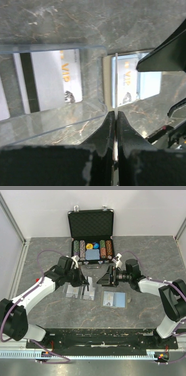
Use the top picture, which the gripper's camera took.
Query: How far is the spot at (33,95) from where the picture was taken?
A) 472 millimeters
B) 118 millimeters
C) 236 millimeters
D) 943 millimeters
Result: C
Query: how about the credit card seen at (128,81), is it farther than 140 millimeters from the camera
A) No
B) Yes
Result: B
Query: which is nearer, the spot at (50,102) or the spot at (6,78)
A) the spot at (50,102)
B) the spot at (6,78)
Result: B
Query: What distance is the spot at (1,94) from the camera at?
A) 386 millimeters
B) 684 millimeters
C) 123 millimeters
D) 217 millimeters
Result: D
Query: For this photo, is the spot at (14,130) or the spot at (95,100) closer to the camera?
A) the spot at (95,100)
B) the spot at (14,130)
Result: B
